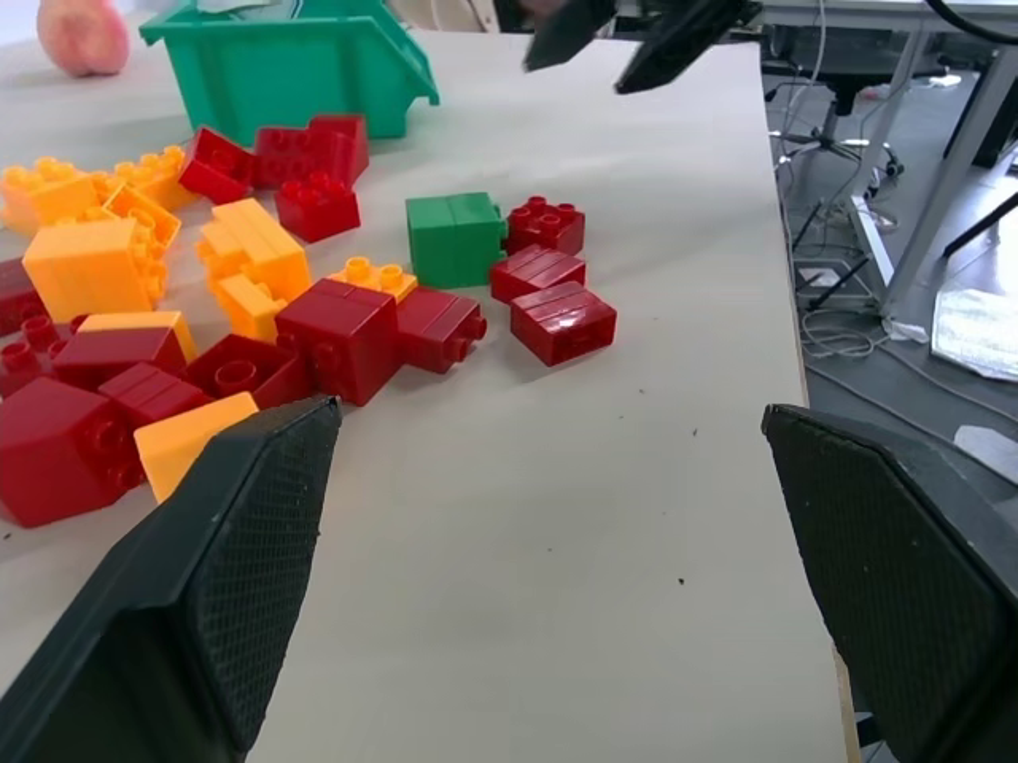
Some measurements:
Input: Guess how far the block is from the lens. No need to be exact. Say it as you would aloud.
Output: Twenty-seven centimetres
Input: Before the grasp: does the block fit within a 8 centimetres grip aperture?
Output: Yes
